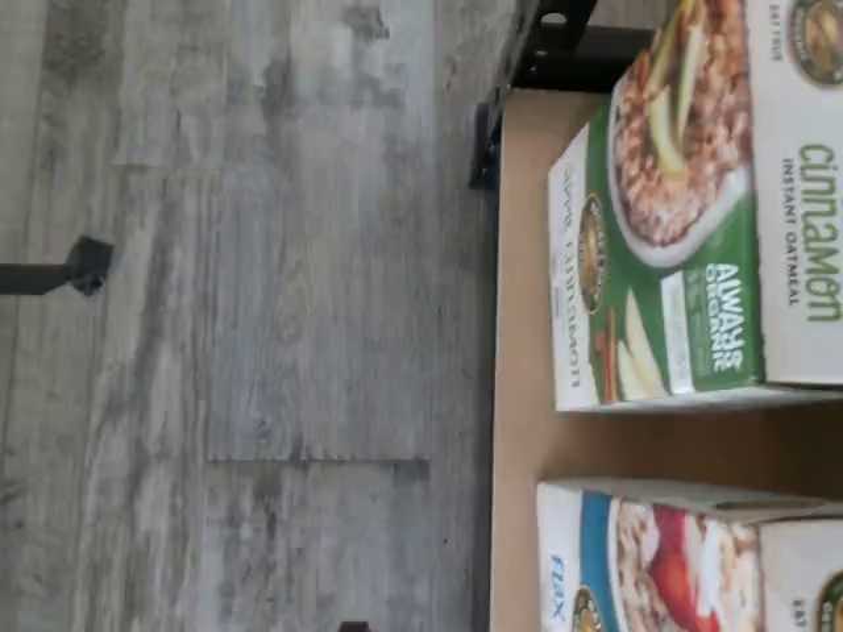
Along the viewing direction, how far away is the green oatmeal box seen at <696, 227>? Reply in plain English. Around 23.3 centimeters.
